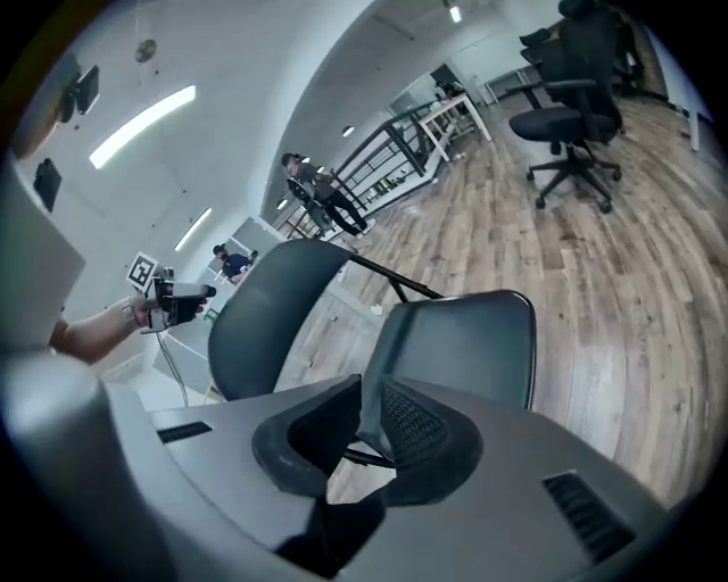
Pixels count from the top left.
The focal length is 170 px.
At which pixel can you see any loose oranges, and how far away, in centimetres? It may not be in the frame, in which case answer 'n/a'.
n/a

